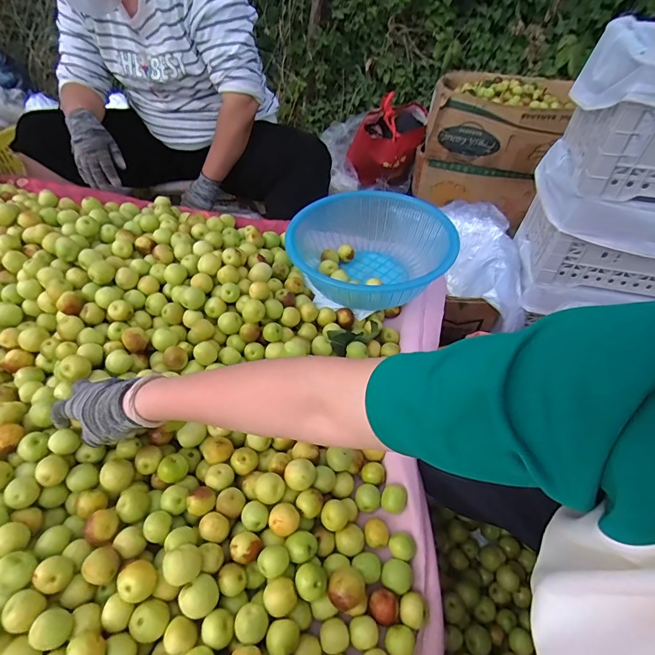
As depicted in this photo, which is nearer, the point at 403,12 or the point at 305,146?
the point at 305,146

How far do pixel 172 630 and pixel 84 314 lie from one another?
42.8 centimetres

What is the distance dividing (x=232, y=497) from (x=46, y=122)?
40.83 inches

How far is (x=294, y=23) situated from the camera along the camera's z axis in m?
1.867

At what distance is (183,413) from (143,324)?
28.2cm

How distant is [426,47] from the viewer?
1.878m

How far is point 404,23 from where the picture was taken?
6.041 feet

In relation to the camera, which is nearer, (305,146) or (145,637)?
(145,637)

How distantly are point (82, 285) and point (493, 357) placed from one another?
0.618 meters

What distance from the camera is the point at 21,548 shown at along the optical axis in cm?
40.3

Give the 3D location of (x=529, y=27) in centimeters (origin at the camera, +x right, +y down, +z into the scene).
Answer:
(91.1, -135.5, 184.7)

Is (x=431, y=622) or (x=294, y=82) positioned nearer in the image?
(x=431, y=622)

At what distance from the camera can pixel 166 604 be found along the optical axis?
0.398 metres

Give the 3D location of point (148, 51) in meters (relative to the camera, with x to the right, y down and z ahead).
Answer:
(-0.415, -0.637, 0.940)

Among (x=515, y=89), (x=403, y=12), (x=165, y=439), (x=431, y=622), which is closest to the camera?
(x=431, y=622)

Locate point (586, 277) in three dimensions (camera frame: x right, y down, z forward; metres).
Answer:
(0.634, -0.122, 0.998)

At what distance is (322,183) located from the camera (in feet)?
3.350

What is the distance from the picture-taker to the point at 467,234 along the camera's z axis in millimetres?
1209

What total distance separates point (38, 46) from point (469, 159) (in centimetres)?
218.6

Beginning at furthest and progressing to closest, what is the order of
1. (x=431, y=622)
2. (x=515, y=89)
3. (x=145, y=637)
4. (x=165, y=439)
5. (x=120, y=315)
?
1. (x=515, y=89)
2. (x=120, y=315)
3. (x=165, y=439)
4. (x=431, y=622)
5. (x=145, y=637)

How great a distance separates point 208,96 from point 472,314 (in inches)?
33.85

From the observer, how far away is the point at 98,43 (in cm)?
95.6

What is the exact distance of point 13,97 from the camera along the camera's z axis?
1997mm
